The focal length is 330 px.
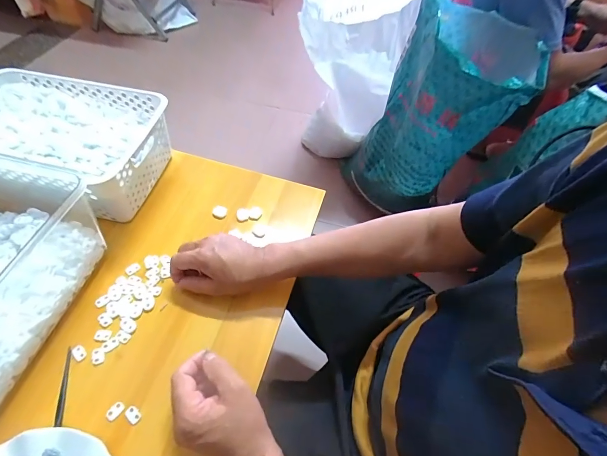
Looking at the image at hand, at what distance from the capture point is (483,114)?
2.421 feet

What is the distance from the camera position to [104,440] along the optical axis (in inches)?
14.04

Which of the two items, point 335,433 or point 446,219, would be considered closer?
point 446,219

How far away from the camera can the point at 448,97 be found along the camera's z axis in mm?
726

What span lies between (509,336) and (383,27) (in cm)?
83.6

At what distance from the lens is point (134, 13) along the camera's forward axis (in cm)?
172.0

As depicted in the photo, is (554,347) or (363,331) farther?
(363,331)

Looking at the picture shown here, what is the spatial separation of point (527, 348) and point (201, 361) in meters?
0.305

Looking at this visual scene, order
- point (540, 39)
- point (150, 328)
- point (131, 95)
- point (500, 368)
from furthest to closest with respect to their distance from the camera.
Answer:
1. point (540, 39)
2. point (131, 95)
3. point (150, 328)
4. point (500, 368)

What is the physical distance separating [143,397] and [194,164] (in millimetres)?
388

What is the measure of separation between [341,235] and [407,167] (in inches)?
22.49

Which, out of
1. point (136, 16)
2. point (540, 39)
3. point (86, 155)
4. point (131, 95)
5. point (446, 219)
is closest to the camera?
point (446, 219)

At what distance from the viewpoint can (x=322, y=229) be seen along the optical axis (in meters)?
1.133

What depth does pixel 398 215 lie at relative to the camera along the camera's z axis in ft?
1.379

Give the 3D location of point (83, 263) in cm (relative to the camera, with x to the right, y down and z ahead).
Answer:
(-29.3, 4.7, 43.5)

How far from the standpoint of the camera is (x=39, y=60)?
1701mm

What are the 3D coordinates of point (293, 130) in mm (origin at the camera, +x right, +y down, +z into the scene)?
(-51, -484, 1626)

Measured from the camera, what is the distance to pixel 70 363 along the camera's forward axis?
40.1 cm

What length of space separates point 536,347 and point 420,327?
0.184 metres

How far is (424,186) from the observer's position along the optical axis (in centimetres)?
93.1

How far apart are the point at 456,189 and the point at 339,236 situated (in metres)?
1.210

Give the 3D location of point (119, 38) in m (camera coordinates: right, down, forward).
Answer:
(-1.075, -1.105, 1.905)

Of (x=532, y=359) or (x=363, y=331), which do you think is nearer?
(x=532, y=359)
